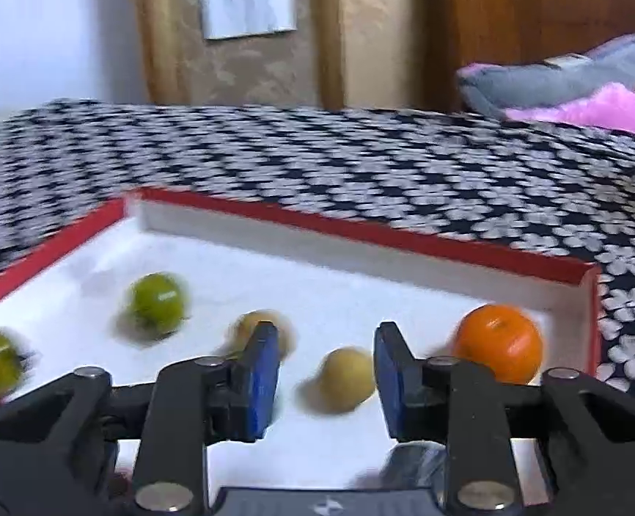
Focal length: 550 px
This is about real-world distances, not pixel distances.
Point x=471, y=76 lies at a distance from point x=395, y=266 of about eight hundred eighty-eight millimetres.
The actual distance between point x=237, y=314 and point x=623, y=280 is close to two hundred forty-one millimetres.
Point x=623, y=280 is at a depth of three hundred twelve millimetres.
